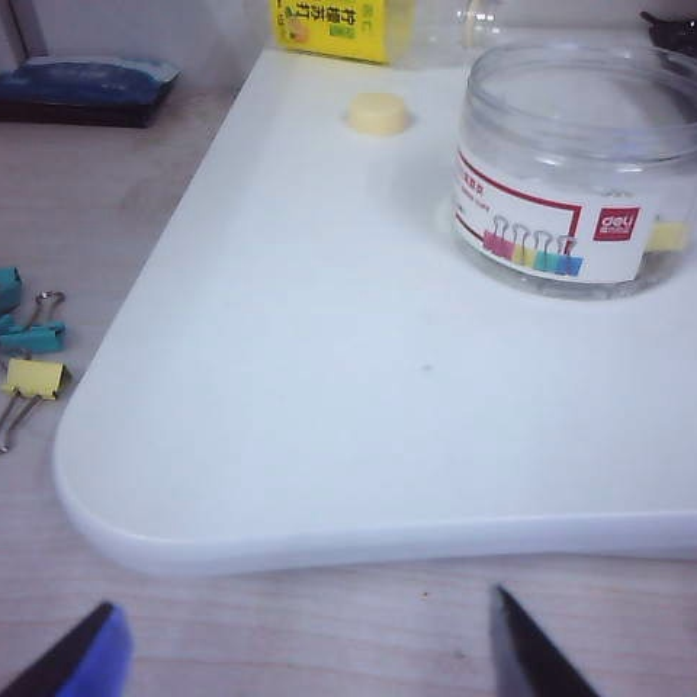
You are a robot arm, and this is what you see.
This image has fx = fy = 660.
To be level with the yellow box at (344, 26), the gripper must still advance 421 millimetres.
